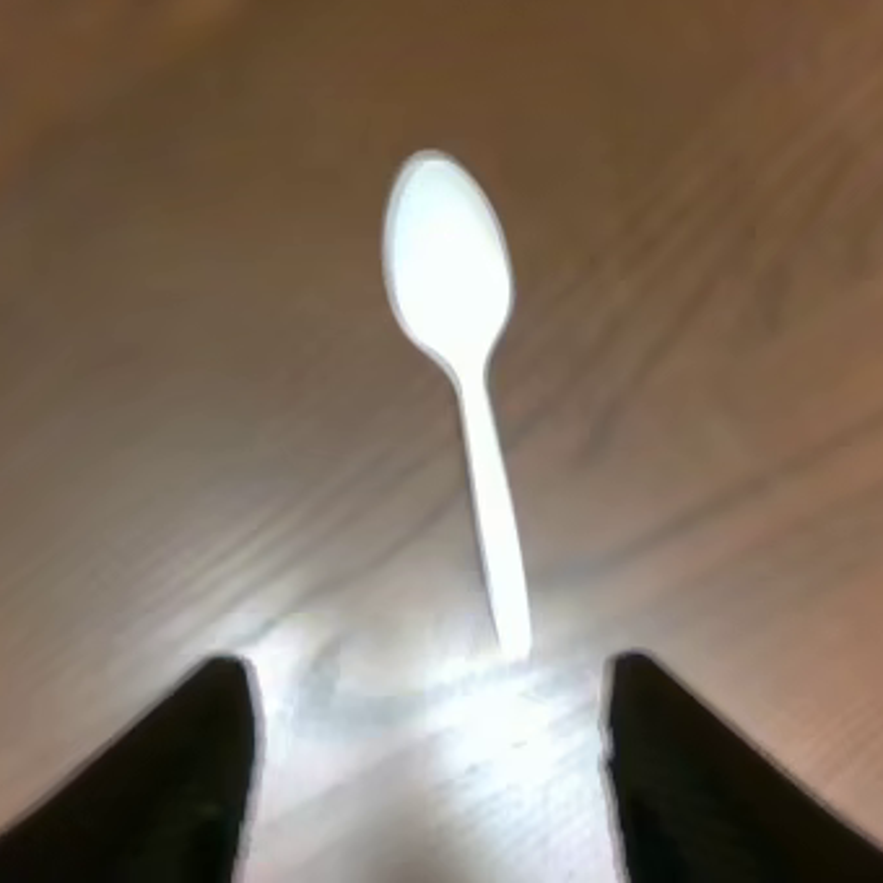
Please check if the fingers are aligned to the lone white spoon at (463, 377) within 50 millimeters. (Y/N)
Y
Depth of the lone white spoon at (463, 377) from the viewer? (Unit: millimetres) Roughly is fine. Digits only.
271
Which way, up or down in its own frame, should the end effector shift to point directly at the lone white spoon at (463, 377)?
down
